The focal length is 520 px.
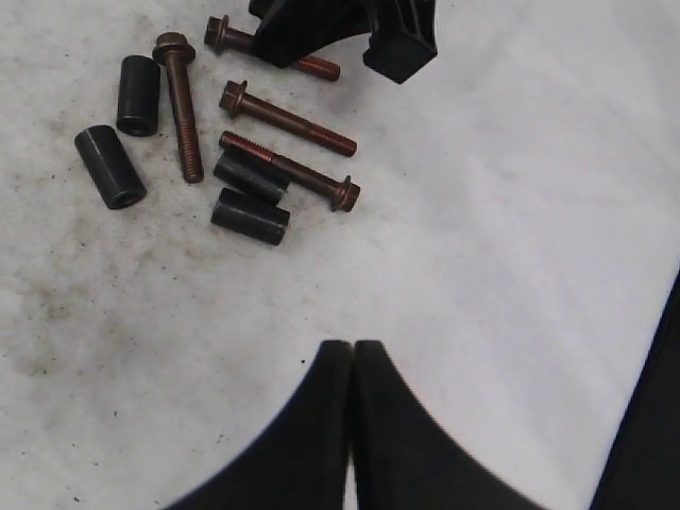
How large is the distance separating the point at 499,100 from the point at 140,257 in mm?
235

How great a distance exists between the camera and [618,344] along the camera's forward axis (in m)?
0.302

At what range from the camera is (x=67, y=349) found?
21.1cm

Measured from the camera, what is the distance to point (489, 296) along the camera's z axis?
0.285 metres

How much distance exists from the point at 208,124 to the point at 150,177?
0.134 feet

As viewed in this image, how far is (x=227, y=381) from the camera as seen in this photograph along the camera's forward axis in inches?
8.92

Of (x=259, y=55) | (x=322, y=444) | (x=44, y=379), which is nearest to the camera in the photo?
(x=322, y=444)

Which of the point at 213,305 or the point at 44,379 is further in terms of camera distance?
the point at 213,305

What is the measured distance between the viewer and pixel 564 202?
32.4 centimetres

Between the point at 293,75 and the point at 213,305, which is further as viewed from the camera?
the point at 293,75

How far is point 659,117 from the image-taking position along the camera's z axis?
14.90 inches

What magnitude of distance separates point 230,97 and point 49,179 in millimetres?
88

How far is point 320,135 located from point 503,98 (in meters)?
0.135

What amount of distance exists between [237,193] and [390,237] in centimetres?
8.4

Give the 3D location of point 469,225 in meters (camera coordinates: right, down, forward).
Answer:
(0.072, -0.004, 0.295)

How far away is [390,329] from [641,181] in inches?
8.44

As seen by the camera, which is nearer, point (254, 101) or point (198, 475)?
point (198, 475)

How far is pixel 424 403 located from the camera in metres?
0.253

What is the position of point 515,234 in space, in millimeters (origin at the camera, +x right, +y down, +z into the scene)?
(101, 1, 304)

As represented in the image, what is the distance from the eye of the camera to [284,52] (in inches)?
10.32

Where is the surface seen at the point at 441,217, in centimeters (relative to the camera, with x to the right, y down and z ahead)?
(5.6, -0.8, 29.1)

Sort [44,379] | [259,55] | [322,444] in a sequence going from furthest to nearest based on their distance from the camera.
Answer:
1. [259,55]
2. [44,379]
3. [322,444]

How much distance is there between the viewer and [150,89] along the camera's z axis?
243 millimetres
